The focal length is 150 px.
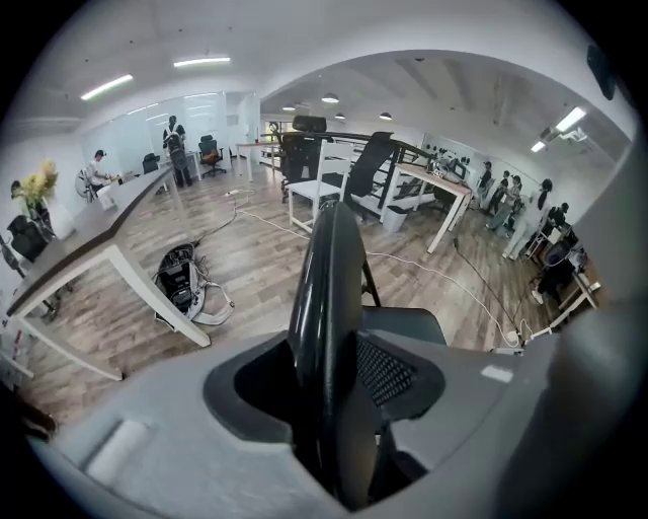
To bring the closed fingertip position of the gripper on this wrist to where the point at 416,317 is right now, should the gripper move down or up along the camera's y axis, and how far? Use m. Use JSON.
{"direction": "down", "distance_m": 0.176}

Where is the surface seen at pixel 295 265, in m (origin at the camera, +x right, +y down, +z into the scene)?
(-0.222, 0.074, 1.224)

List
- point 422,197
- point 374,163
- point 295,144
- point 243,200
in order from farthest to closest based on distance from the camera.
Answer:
point 422,197 → point 243,200 → point 374,163 → point 295,144

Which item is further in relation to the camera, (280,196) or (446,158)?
(280,196)

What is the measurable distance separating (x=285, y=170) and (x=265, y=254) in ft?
4.103

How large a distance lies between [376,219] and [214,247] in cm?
196.4

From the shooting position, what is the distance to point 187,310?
756mm

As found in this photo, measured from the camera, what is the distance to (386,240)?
1.629 meters

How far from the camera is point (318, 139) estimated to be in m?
1.356

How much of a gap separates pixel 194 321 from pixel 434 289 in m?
1.829

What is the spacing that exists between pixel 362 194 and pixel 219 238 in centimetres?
172.5

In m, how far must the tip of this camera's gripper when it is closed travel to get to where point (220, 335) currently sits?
0.970

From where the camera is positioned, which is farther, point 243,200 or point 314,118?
point 243,200

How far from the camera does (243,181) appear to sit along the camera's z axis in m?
2.915

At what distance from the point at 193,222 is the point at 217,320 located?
5.050 feet

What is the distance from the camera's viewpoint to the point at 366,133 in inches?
223.36

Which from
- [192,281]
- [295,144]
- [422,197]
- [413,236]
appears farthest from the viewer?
[422,197]

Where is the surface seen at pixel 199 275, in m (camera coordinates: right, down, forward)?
(-0.903, 0.142, 0.948)

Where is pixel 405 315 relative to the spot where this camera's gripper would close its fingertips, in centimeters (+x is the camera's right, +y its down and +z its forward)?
(29.6, 16.6, 39.0)

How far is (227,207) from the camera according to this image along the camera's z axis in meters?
1.942

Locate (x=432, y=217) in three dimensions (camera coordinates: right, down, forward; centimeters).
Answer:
(203.3, -71.1, 241.9)

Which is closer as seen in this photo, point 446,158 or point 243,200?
point 446,158

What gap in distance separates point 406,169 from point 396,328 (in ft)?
5.430

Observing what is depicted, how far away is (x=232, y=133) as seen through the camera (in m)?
3.635

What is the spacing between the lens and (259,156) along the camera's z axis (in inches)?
184.69

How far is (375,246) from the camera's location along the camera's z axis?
151.9cm

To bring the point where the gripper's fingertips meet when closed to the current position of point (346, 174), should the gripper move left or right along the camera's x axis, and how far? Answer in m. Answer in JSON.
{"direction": "right", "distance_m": 0.216}
